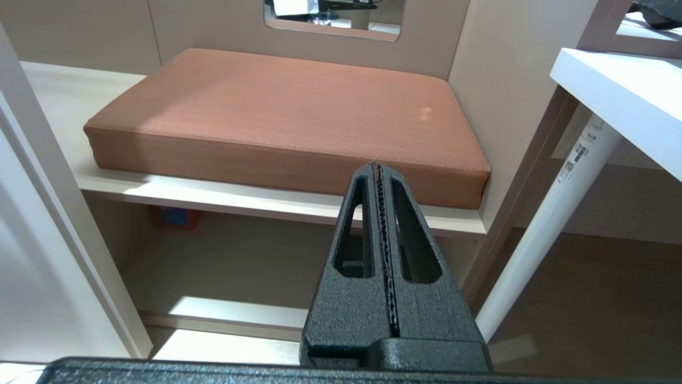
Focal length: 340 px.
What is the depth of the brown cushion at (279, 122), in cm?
59.5
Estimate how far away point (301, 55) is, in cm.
86.8
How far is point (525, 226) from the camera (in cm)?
53.9
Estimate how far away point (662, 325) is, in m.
0.92
